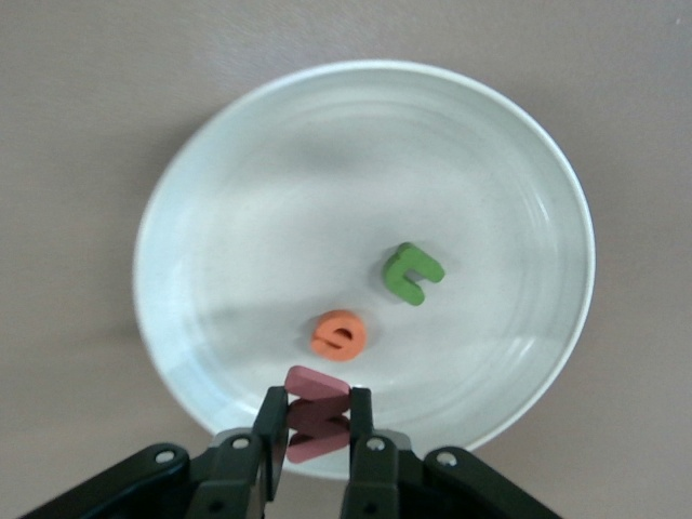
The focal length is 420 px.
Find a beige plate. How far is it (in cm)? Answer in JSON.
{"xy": [216, 173], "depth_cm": 17.4}
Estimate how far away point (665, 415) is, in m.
0.247
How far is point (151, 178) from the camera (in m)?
0.183
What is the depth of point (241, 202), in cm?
18.4
